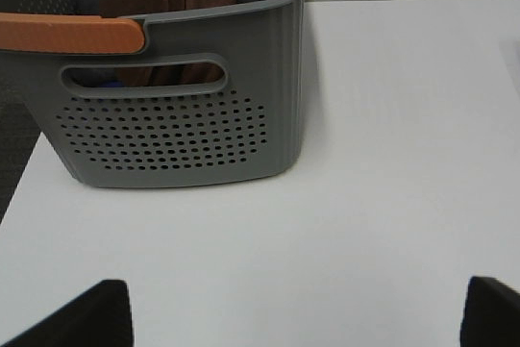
The orange handle at 15,31 sits 31 cm from the camera.
Before approaching the orange handle at 15,31, the arm must first move 18 cm to the left and 6 cm up.
